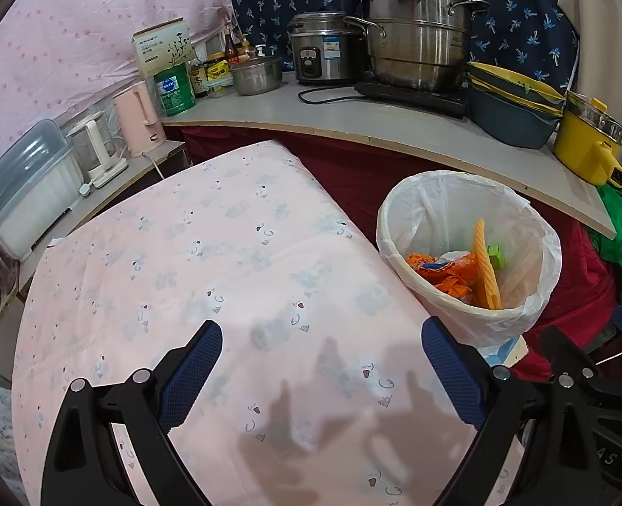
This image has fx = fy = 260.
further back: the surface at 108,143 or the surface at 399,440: The surface at 108,143.
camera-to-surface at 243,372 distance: 20 cm.
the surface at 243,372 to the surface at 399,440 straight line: 14 cm.
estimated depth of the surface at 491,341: 22 cm.
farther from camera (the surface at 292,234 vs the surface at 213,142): The surface at 213,142.
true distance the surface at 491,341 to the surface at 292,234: 26 cm.
